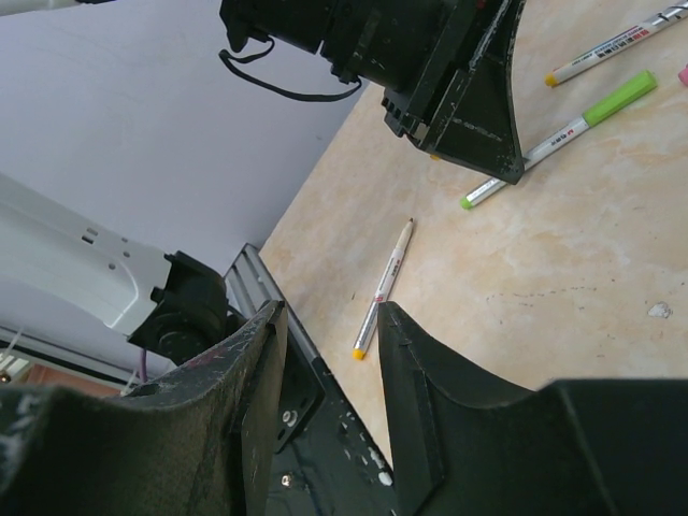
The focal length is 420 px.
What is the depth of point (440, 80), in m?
0.23
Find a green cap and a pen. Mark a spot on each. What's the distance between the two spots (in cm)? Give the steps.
Green cap: at (643, 83), depth ≈ 25.0 cm
Pen: at (363, 338), depth ≈ 34.8 cm
Gap across the image ≈ 23.6 cm
Depth gap = 34.8 - 25.0 = 9.8 cm
Total distance = √(gap across the image² + depth gap²) = √(23.6² + 9.8²) = 25.6 cm
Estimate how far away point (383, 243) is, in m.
0.40
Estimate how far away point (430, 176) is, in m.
0.40
